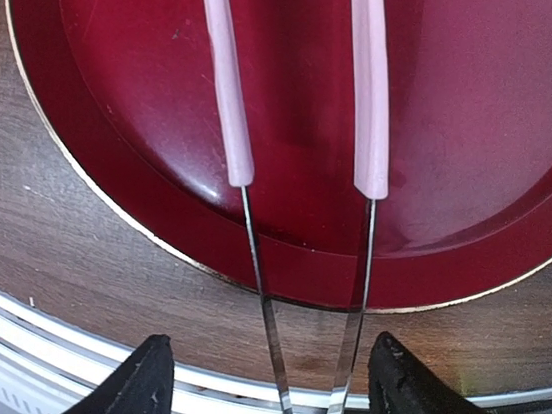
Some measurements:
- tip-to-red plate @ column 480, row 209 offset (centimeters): right 8.6 / up 2.5 / forward 4.0
